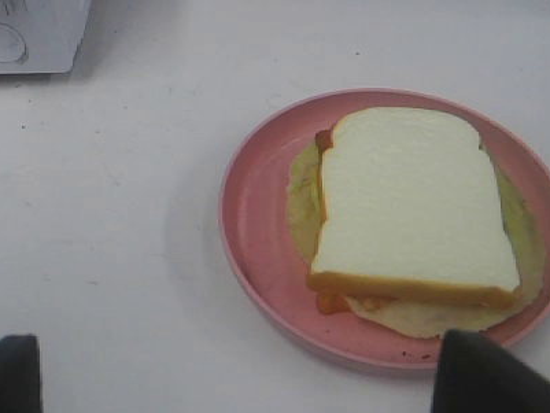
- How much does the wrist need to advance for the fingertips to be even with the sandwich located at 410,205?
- 25.5 cm
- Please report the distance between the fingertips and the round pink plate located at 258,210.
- 31.8 cm
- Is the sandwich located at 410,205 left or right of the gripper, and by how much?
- right 10.3 cm
